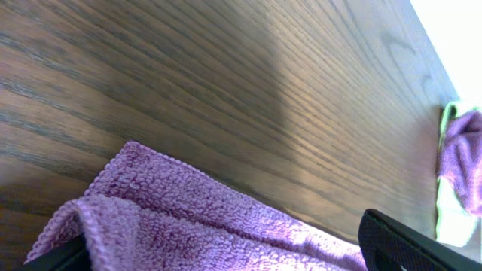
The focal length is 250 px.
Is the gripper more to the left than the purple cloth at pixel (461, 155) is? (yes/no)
yes
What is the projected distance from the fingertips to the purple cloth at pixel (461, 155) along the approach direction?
25.8 centimetres
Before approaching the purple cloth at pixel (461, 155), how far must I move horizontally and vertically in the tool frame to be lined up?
right 34.3 centimetres, down 12.2 centimetres
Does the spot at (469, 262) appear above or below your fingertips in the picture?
below
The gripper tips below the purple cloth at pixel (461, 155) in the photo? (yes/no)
yes
